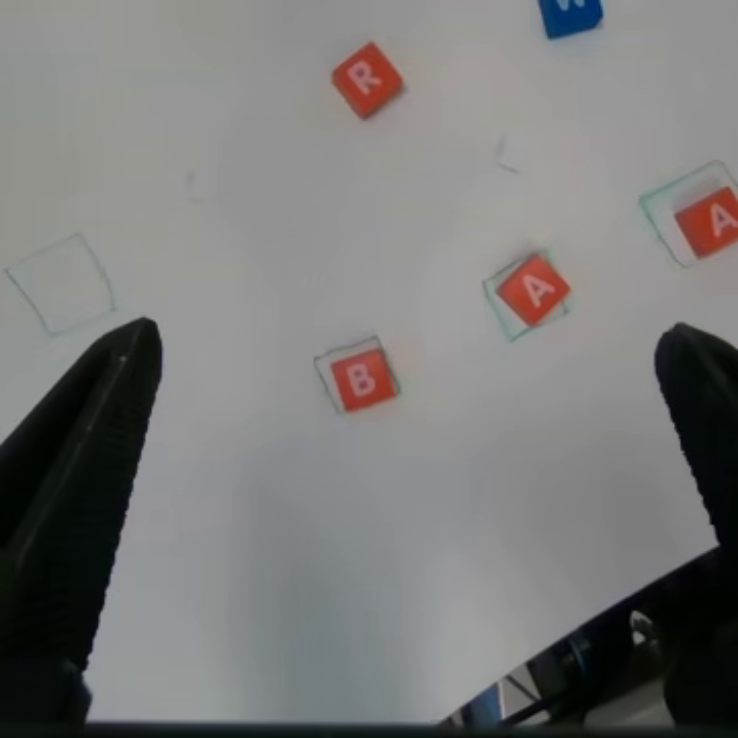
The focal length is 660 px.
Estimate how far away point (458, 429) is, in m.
0.394
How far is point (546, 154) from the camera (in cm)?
39.7
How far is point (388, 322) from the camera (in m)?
0.394
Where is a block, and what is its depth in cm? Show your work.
Pixel: (367, 80)
Edges: (350, 58), (384, 102)
Span in the image = sqrt((384 - 350)^2 + (102 - 58)^2) = 56 px
True span ≈ 3.1 cm
Depth = focal length * true span / span in the image = 660 * 3.1 / 56 = 36.5 cm
